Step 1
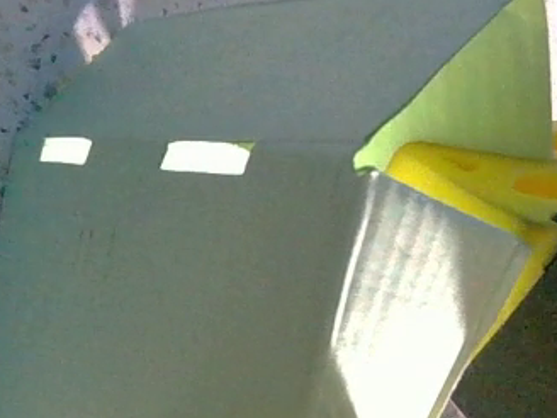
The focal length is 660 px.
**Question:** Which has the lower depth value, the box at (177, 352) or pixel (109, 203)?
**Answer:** the box at (177, 352)

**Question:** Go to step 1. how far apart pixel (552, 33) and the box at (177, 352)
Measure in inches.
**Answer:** about 15.4 in

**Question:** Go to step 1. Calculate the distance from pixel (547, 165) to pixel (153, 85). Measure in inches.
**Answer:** about 2.8 in

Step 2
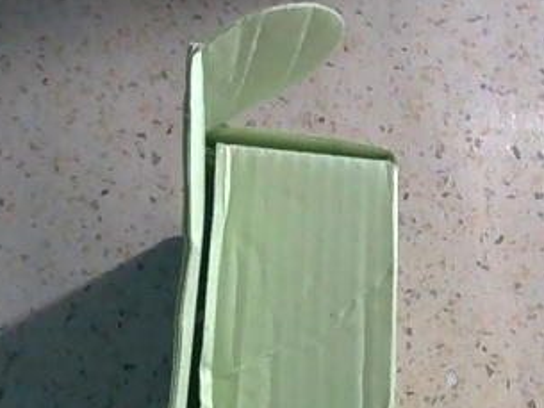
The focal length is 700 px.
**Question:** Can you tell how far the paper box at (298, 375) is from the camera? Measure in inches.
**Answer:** about 5.1 in

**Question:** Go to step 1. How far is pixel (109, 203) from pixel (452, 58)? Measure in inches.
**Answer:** about 2.3 in

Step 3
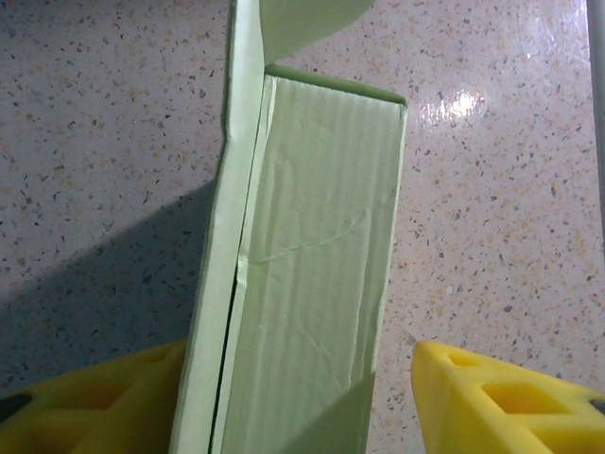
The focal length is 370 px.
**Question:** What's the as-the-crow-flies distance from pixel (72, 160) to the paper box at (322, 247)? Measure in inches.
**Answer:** about 6.0 in

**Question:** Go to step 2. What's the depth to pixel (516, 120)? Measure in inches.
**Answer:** about 10.3 in

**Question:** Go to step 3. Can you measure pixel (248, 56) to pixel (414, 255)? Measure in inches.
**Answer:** about 6.0 in

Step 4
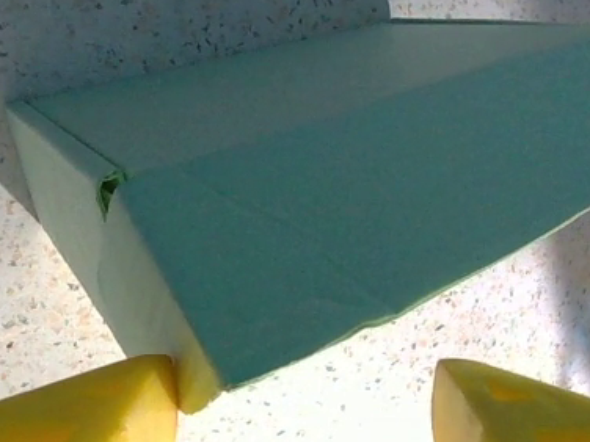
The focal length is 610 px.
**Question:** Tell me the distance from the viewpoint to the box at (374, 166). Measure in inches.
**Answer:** about 4.3 in

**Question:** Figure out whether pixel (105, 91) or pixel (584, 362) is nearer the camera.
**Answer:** pixel (105, 91)

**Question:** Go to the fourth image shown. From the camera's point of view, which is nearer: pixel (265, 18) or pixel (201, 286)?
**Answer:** pixel (201, 286)

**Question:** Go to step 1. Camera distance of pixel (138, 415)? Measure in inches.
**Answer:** about 3.7 in

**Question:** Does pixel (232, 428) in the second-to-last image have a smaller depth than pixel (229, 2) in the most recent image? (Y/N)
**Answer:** Y

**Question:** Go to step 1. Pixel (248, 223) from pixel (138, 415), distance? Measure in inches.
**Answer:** about 1.3 in

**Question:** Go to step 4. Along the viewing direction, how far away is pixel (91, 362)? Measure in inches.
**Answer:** about 8.5 in

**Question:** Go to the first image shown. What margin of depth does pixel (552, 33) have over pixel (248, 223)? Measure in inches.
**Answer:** about 13.0 in

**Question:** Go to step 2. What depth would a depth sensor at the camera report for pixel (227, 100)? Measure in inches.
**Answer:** about 4.9 in

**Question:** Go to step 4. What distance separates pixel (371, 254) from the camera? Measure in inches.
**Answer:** about 3.8 in

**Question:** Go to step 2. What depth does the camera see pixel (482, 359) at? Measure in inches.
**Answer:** about 9.3 in

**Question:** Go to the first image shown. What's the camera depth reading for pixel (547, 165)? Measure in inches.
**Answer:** about 4.4 in

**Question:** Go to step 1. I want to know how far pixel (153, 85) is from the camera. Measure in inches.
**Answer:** about 5.0 in

